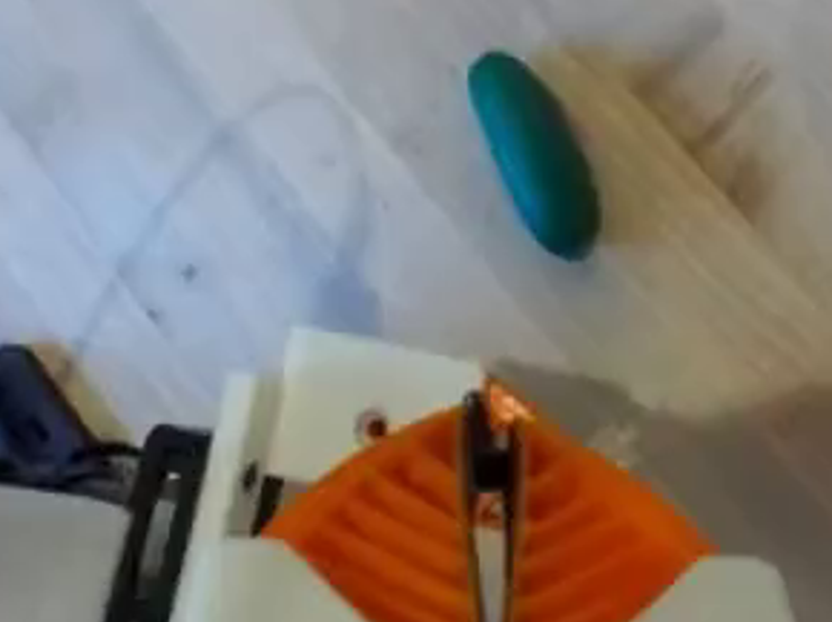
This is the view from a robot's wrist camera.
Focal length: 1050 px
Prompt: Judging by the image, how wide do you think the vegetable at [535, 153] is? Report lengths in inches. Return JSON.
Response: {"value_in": 1.3}

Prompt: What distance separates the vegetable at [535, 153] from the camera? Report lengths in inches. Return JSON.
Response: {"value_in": 15.8}

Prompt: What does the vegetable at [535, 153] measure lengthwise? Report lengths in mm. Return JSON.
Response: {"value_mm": 90}

